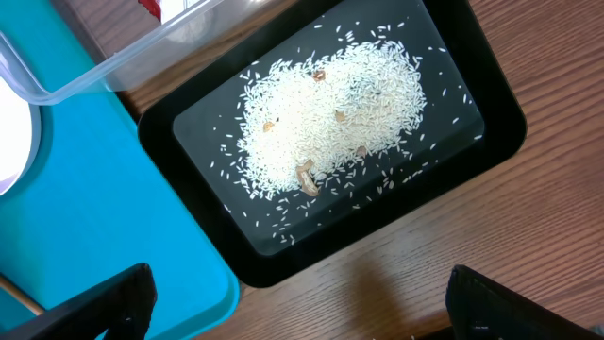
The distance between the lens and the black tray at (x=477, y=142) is 278 millimetres.
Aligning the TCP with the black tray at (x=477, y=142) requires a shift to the right.
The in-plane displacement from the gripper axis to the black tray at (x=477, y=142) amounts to 161 millimetres to the right and 22 millimetres down.
